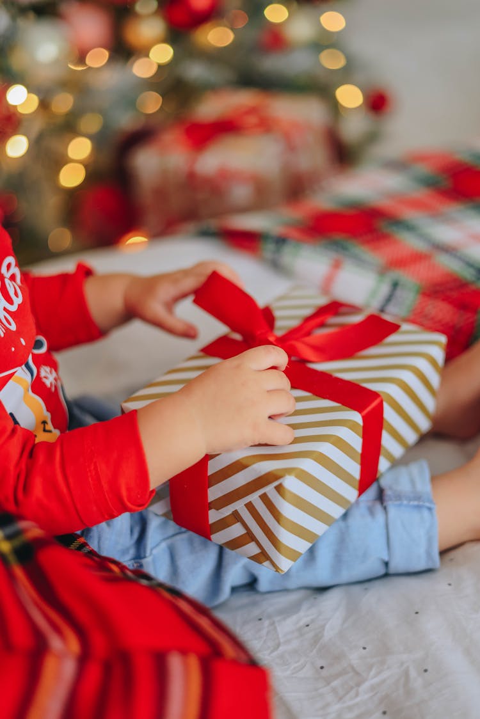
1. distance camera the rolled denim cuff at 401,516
0.90 m
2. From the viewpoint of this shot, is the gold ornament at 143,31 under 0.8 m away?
Nope
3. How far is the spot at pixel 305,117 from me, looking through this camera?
1.79 m
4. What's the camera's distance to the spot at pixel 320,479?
0.83 m
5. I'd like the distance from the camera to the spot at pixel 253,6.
1.86 m
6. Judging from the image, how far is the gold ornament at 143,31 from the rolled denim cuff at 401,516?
1.03 m
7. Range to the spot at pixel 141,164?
1.76 m
